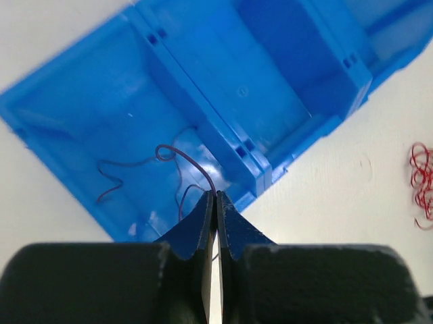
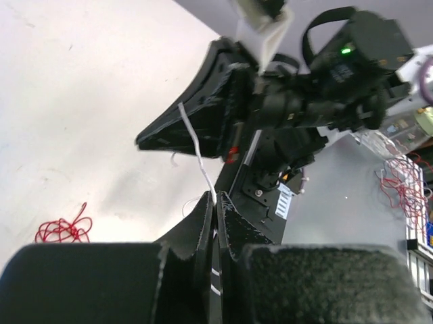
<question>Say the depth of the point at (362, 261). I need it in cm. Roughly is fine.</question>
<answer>3 cm</answer>
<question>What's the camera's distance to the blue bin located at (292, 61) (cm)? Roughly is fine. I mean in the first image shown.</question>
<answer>34 cm</answer>
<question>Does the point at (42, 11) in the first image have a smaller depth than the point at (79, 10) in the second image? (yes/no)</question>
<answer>Yes</answer>
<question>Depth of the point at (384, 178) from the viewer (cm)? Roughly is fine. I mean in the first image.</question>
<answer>42 cm</answer>
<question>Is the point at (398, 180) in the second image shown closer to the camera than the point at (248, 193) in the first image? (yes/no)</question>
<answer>No</answer>
